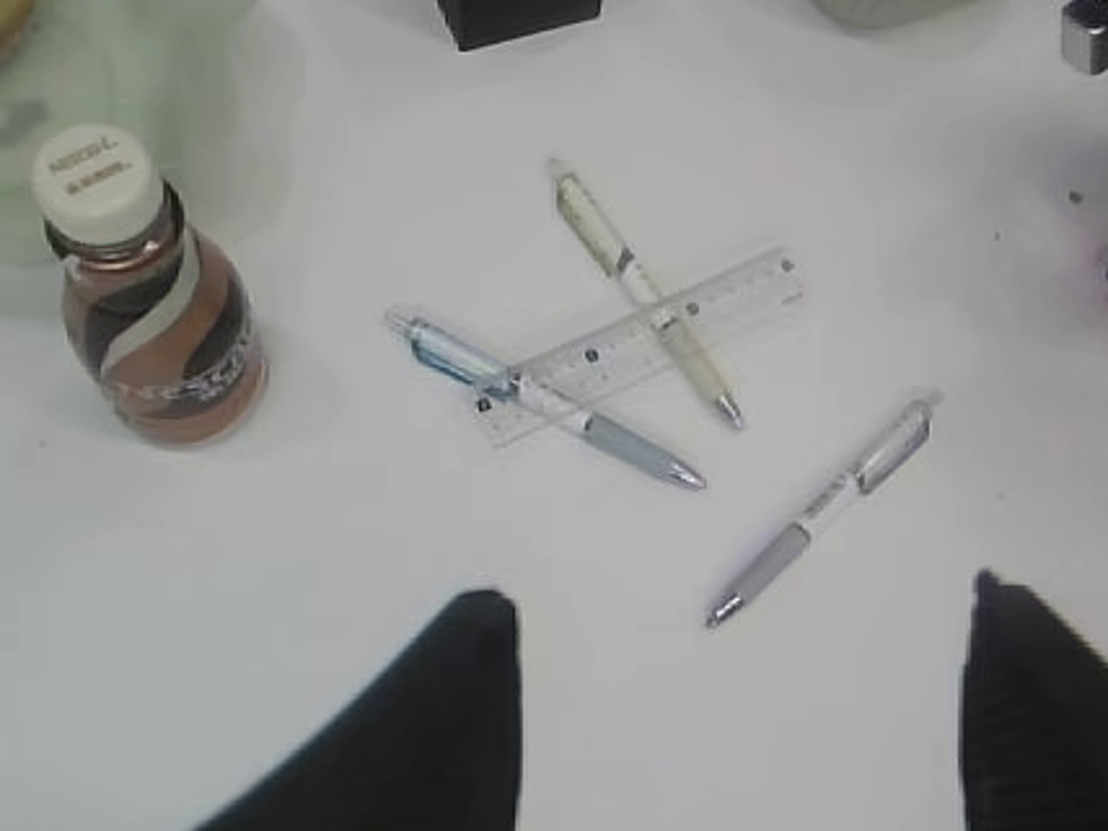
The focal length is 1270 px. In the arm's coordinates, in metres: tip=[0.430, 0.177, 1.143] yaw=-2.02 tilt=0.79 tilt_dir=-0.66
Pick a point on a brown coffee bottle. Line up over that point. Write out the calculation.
Brown coffee bottle: pixel (159, 319)
Spot straight below the gripper: (504, 825)
Gap right in the picture: about -0.125 m
Gap up in the picture: about 0.144 m
Picture right, in the arm's axes = (cos(yaw), sin(yaw)) = (cos(-2.02), sin(-2.02)) = (-0.434, -0.901)
Picture up, in the arm's axes = (-sin(yaw), cos(yaw)) = (0.901, -0.434)
Move = gap right * picture right + gap up * picture up = -0.125 * (-0.434, -0.901) + 0.144 * (0.901, -0.434) = (0.184, 0.050) m
Goal = tip + move = (0.430, 0.177) + (0.184, 0.050) = (0.614, 0.227) m
Distance to move = sqrt(0.184^2 + 0.050^2) = 0.191 m
Lined up before the move (within 0.02 m)? 0.191 >= 0.02, so no
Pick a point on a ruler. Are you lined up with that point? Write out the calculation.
Ruler: pixel (596, 366)
Spot straight below the gripper: (504, 825)
Gap right in the picture: about 0.024 m
Gap up in the picture: about 0.180 m
Picture right, in the arm's axes = (cos(yaw), sin(yaw)) = (cos(-2.02), sin(-2.02)) = (-0.434, -0.901)
Picture up, in the arm's axes = (-sin(yaw), cos(yaw)) = (0.901, -0.434)
Move = gap right * picture right + gap up * picture up = 0.024 * (-0.434, -0.901) + 0.180 * (0.901, -0.434) = (0.152, -0.100) m
Goal = tip + move = (0.430, 0.177) + (0.152, -0.100) = (0.582, 0.077) m
Distance to move = sqrt(0.152^2 + (-0.100)^2) = 0.182 m
Lined up (within 0.02 m)? 0.182 >= 0.02, so no
